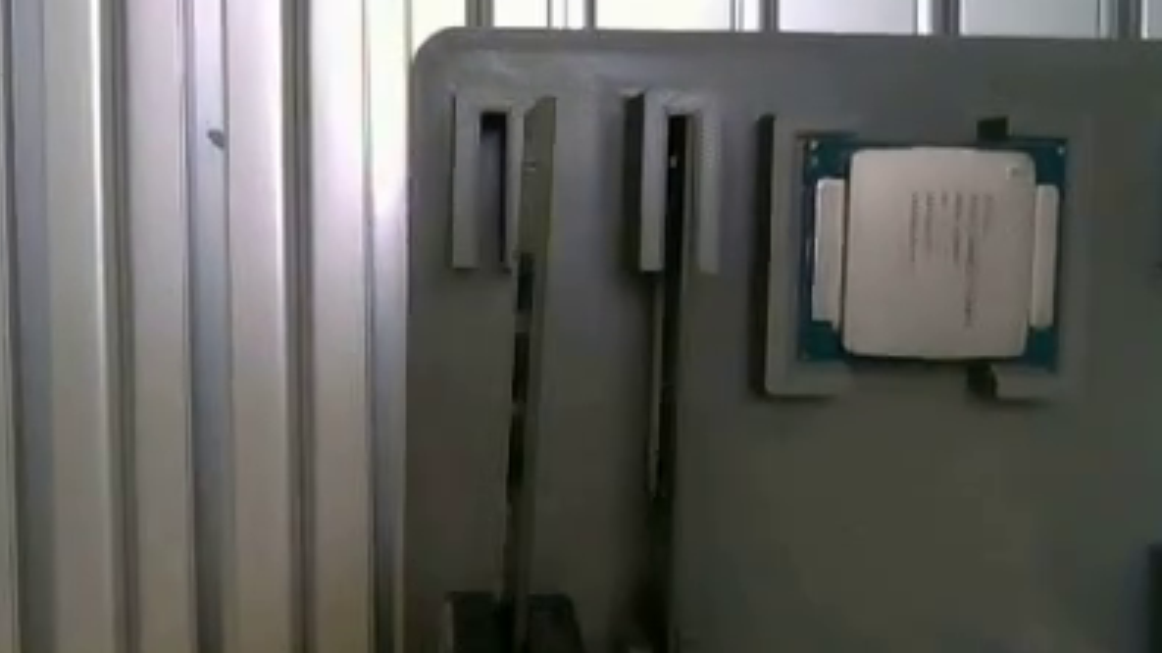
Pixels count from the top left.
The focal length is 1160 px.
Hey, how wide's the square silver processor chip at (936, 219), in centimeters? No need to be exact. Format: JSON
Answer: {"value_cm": 4}
